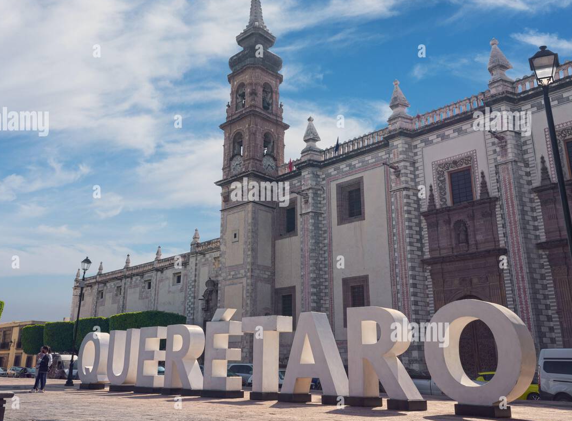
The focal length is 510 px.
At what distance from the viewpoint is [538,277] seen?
22.0 meters

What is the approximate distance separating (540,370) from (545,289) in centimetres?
402

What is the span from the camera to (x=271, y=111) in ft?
120

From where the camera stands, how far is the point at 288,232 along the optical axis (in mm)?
33002

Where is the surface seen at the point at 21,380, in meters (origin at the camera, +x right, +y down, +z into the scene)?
(-18.67, 12.05, 35.24)

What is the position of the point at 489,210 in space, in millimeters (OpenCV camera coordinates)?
(9267, 16, 23881)

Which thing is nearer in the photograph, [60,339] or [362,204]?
[362,204]

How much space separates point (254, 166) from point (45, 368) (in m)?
19.1

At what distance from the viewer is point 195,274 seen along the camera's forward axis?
43280 millimetres

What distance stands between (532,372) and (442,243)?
1535 centimetres

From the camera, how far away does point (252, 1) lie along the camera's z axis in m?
39.0

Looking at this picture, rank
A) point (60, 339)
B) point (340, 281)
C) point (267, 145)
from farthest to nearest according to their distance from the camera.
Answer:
point (60, 339) > point (267, 145) > point (340, 281)

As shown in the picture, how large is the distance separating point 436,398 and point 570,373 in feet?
14.9

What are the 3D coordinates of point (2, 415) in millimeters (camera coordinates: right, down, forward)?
(-3762, 2733, 6608)

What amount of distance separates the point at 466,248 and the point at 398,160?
231 inches

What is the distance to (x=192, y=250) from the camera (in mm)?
44129

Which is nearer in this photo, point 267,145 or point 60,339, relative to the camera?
point 267,145

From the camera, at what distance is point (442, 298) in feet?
81.3

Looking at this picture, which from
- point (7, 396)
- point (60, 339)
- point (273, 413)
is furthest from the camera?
point (60, 339)

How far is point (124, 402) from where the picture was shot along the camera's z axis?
44.6 feet

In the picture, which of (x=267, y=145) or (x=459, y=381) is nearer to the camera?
(x=459, y=381)

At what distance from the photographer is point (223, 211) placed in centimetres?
3446

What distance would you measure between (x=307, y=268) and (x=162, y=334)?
45.4 feet
